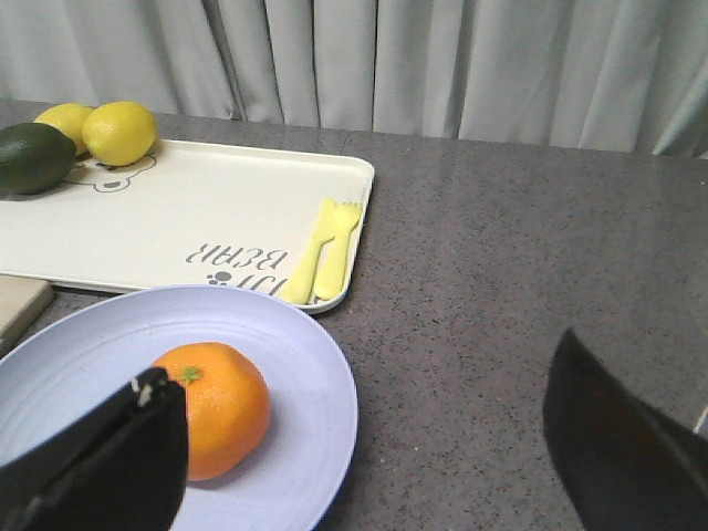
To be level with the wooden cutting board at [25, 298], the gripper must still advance 0.272 m.
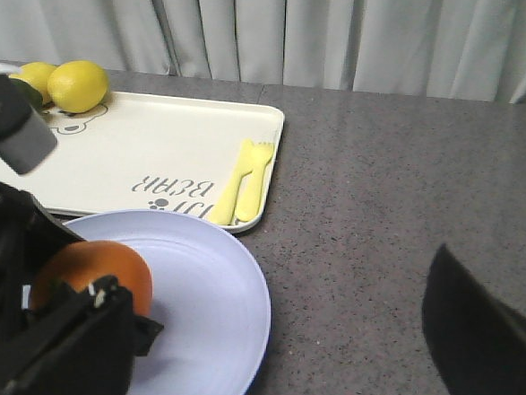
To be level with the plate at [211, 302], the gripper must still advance 0.194 m.
